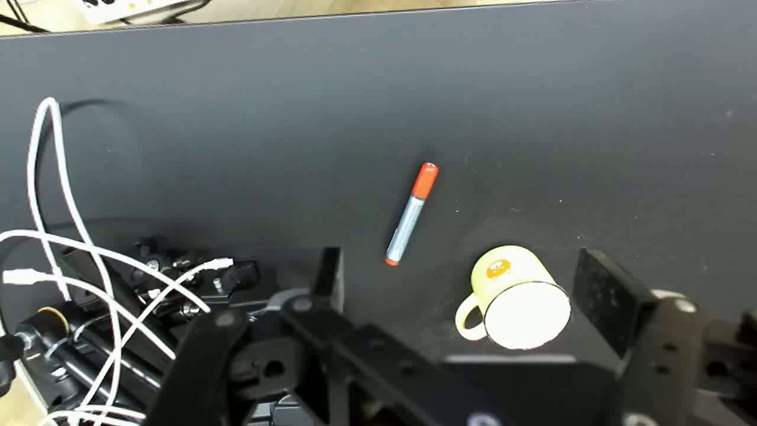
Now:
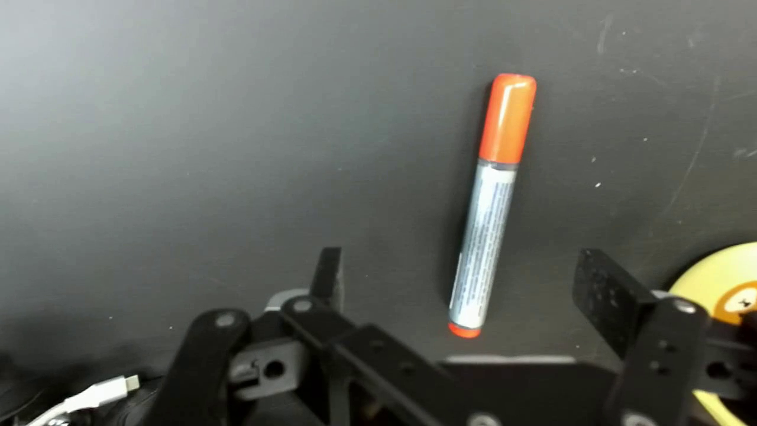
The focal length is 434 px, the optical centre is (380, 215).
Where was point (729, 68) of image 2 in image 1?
[511, 177]
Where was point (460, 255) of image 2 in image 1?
[396, 229]
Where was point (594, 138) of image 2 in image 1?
[458, 192]
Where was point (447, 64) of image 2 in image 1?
[406, 153]
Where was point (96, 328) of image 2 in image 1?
[216, 233]
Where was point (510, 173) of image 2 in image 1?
[422, 201]
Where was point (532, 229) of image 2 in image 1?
[427, 224]
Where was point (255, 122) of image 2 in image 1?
[322, 158]
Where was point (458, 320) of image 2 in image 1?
[389, 257]
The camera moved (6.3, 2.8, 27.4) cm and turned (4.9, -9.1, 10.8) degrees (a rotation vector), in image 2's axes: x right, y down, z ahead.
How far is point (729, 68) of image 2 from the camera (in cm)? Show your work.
In image 1: (511, 177)
Lens distortion: small
With the camera's turn undone = (511, 177) rotated by (-4.9, 9.1, -10.8) degrees = (582, 181)
Disparity in x = 582 - 729 = -147 px
Pixels from centre = 582 - 380 = 202 px
Depth = (focal length * move right - pixels from centre * move ahead) / disparity = (434 * 6.3 - 202 * 27.4) / (-147) = (2734.2 - 5534.8) / (-147) = -2800.6 / (-147) = 19.1 cm
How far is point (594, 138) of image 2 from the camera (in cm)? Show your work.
In image 1: (458, 192)
Lens distortion: small
With the camera's turn undone = (458, 192) rotated by (-4.9, 9.1, -10.8) degrees = (529, 207)
Disparity in y = 207 - 138 = 69 px
Pixels from centre = 207 - 215 = -8 px
Depth = (focal length * move down - pixels from centre * move ahead) / disparity = (434 * 2.8 - (-8) * 27.4) / 69 = (1215.2 - (-219.2)) / 69 = 1434.4 / 69 = 20.8 cm
